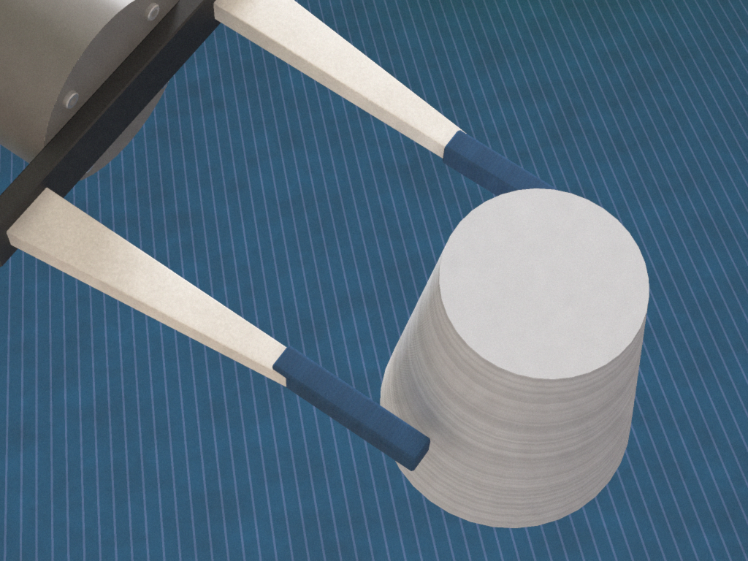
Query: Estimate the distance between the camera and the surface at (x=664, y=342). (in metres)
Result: 1.96
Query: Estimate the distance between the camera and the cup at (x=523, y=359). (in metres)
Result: 0.37
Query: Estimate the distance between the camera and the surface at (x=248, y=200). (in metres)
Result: 2.18
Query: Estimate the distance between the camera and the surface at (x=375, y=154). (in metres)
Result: 2.25
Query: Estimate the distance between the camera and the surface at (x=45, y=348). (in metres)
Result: 1.98
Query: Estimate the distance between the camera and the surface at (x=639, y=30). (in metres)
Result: 2.46
